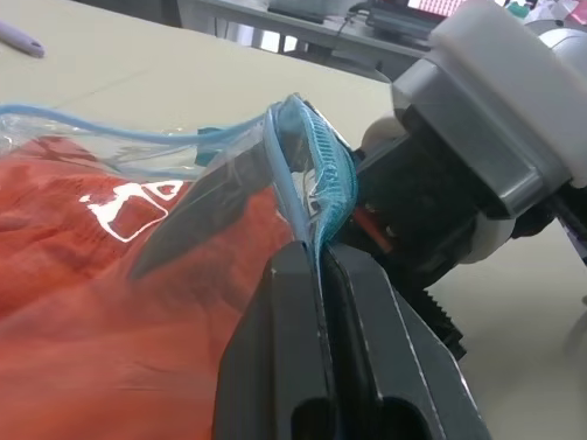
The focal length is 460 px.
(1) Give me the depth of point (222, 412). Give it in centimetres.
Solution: 5.9 cm
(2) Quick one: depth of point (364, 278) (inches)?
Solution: 3.0 in
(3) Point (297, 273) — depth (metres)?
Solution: 0.075 m
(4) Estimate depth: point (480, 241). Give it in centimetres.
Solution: 15.5 cm
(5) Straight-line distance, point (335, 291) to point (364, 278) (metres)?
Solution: 0.005 m
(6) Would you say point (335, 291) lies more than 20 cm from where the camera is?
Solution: No
